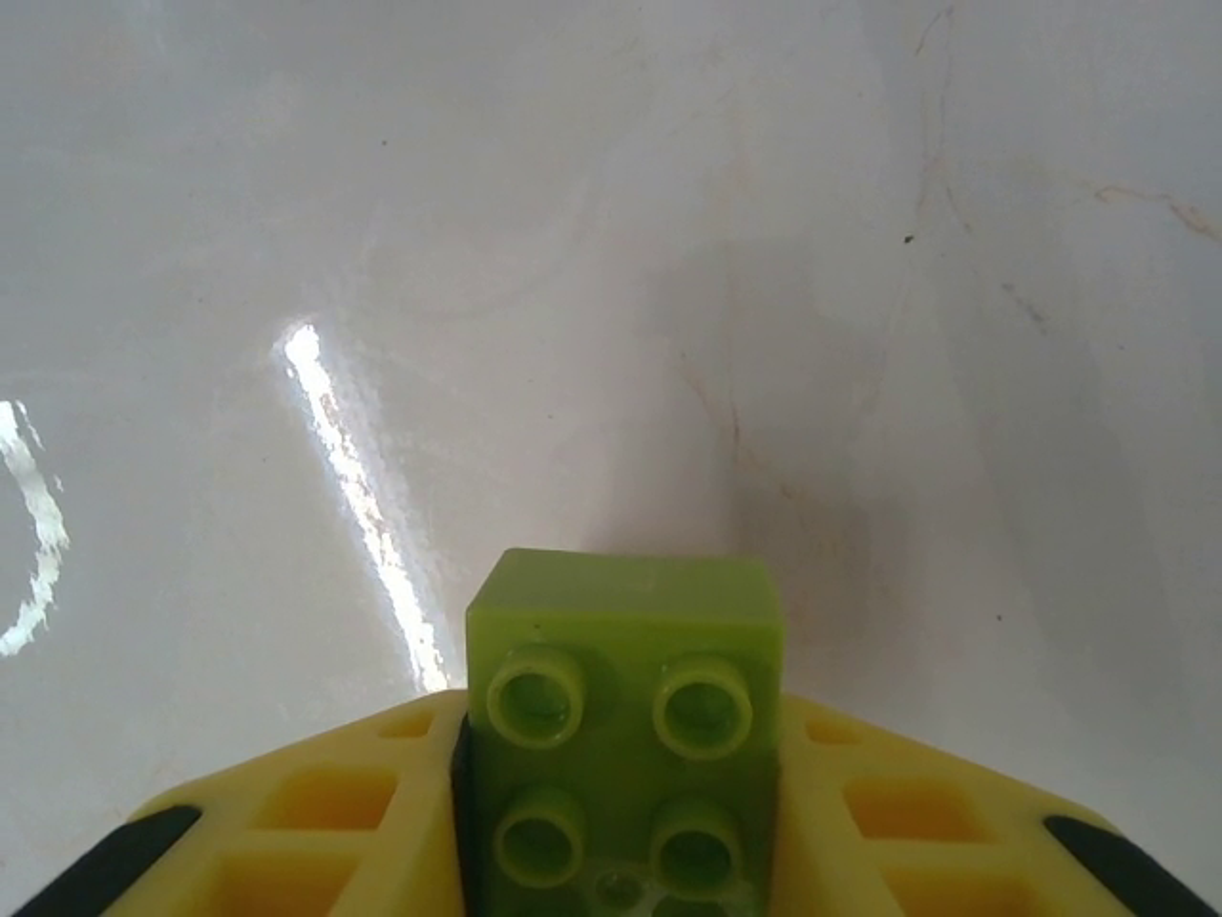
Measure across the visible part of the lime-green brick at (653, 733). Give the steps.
Actual size ≈ 3.1 cm
Opposite edges: (472, 733), (778, 733)
Size in pixels = 778 - 472 = 306 px
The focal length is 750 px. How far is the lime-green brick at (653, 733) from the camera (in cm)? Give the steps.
Depth = focal length × actual size / size in pixels = 750 × 3.1 / 306 = 7.6 cm
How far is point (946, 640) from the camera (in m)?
0.128
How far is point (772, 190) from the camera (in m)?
0.118
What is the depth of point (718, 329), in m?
0.123
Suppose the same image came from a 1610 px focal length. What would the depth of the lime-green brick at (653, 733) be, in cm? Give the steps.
Depth = focal length × actual size / size in pixels = 1610 × 3.1 / 306 = 16.3 cm
